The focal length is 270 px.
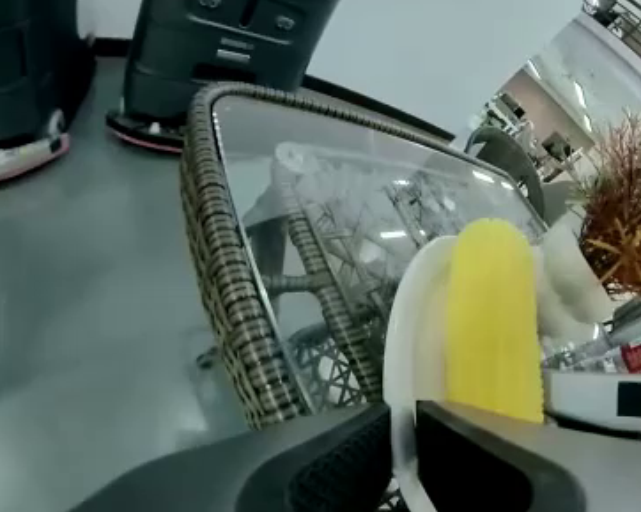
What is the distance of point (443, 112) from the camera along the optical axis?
2274mm

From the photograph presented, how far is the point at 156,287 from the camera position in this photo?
71.5 cm

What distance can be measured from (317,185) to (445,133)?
2.944 metres

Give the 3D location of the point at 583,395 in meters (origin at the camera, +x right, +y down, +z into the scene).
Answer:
(0.142, 0.080, 0.091)

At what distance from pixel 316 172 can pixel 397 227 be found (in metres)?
0.075

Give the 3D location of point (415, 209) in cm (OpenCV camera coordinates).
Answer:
(8.5, -4.3, 23.2)

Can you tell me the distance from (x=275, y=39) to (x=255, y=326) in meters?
0.971

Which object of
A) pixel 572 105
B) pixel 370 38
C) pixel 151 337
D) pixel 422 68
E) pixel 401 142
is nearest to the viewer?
pixel 401 142

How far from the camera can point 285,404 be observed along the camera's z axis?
0.316ft

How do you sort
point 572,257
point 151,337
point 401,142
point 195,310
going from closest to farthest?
point 572,257, point 401,142, point 151,337, point 195,310

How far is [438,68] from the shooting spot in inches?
73.20

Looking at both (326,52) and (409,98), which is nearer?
(326,52)

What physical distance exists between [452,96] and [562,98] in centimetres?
298.1

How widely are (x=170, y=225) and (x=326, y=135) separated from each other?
0.764 metres

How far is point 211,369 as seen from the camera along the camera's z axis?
0.659 metres

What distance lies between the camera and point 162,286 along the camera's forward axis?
2.376 ft

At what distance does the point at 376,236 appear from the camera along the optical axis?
18.7cm

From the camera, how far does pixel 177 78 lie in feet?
2.479

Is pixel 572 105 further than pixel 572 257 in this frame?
Yes

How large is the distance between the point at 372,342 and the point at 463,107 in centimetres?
298.8

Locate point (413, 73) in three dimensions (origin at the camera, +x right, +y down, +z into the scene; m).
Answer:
(0.664, -1.502, 1.864)

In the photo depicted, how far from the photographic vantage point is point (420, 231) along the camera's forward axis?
0.216 m

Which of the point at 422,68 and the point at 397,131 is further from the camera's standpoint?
the point at 422,68
